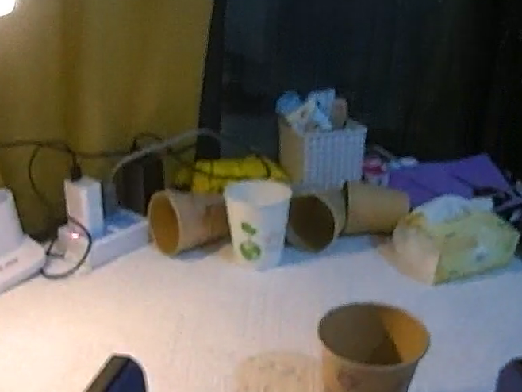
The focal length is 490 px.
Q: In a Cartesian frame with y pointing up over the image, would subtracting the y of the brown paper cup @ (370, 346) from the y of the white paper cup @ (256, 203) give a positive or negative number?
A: positive
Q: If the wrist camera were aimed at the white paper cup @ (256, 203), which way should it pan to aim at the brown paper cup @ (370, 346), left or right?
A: right
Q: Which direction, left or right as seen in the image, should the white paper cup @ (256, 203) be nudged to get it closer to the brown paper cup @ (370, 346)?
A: right
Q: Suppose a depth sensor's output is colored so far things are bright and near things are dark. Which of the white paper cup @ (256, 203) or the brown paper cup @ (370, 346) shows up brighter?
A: the white paper cup
